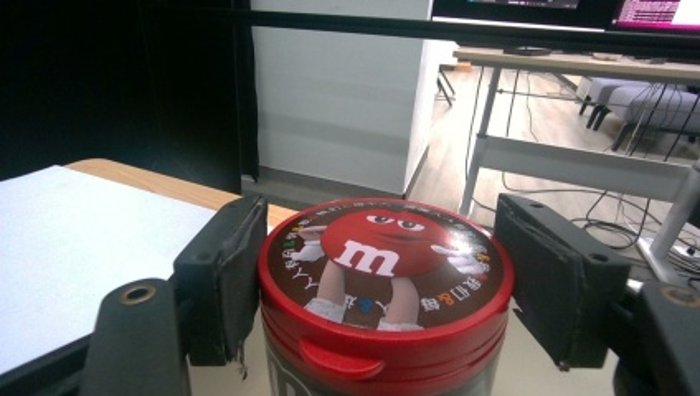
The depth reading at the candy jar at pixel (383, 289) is 2.8 inches.
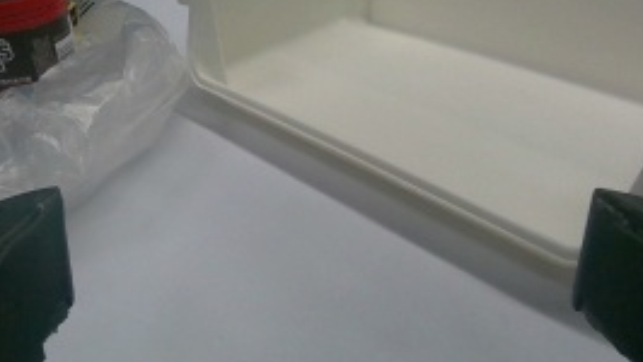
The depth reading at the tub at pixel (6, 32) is 10.4 inches.
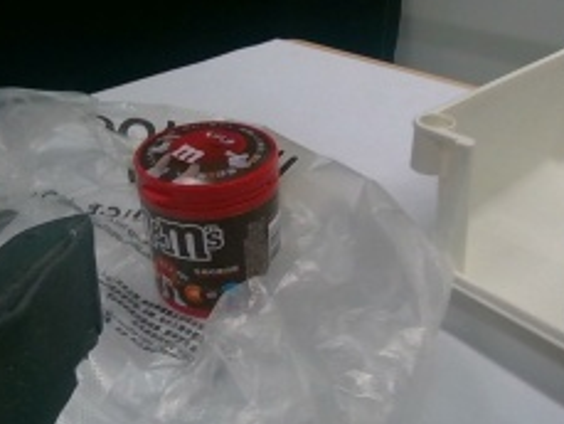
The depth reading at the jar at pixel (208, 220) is 8.9 inches.
